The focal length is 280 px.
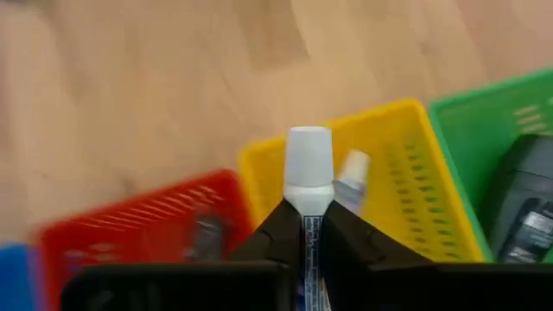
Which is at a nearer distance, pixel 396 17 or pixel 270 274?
pixel 270 274

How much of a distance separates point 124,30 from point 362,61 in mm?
212

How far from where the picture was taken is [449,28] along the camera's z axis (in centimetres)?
25.8

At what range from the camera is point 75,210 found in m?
0.220

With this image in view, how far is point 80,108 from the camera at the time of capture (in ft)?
0.765

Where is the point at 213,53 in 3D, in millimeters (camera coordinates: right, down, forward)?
(-55, -91, 245)

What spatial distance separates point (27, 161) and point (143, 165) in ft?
0.311

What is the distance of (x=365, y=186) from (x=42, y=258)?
0.756 feet

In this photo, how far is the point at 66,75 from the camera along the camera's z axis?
237 millimetres

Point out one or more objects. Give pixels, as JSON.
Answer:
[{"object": "white-capped tube", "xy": [308, 185]}]

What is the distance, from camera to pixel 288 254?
0.062 metres

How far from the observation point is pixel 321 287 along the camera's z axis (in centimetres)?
8.6

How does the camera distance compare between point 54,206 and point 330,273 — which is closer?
point 330,273

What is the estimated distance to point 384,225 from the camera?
21.9cm

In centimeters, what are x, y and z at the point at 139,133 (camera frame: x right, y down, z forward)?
(-11.4, -2.0, 23.1)

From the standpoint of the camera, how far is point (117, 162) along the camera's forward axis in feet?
0.743

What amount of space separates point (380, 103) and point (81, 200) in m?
0.259
